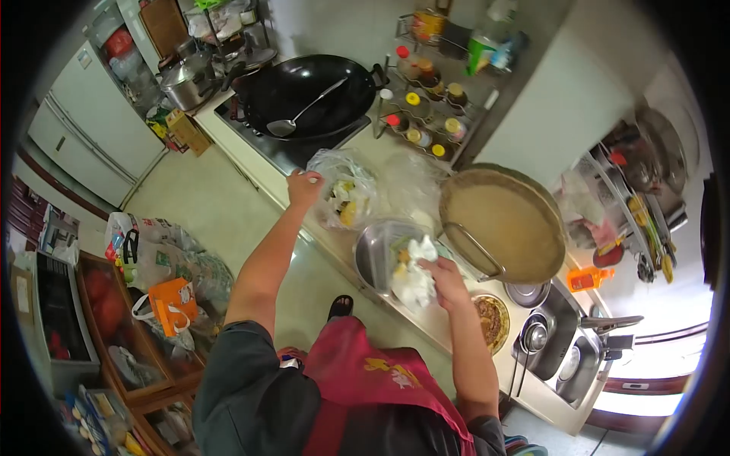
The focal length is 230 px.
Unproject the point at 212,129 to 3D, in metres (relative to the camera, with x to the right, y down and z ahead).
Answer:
(-0.742, -0.502, 0.881)

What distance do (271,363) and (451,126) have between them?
584 mm

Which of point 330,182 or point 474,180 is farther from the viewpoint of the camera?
point 330,182

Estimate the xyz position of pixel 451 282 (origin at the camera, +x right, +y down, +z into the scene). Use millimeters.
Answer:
(161, 93, 409)

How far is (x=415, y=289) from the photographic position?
0.397m

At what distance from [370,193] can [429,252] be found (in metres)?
0.257

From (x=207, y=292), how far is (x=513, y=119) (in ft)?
5.553

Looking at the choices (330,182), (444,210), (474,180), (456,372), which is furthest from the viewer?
(330,182)

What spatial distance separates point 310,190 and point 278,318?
1142 millimetres

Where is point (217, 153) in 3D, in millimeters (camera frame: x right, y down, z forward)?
(-1261, -676, 1618)

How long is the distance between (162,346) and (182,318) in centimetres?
25.2

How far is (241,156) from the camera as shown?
854 millimetres

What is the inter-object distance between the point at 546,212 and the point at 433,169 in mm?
419

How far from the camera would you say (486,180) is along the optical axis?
0.421m

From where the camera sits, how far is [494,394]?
12.25 inches

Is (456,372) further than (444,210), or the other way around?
(444,210)

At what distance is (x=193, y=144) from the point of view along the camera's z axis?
1.616 meters

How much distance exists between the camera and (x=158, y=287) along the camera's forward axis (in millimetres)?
797

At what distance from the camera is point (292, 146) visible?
82.2 centimetres

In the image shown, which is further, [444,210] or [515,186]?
[444,210]

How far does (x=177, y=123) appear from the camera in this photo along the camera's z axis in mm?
1272

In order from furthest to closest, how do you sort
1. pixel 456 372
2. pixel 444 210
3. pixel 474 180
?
pixel 444 210 > pixel 474 180 > pixel 456 372

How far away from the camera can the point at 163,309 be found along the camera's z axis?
715 millimetres
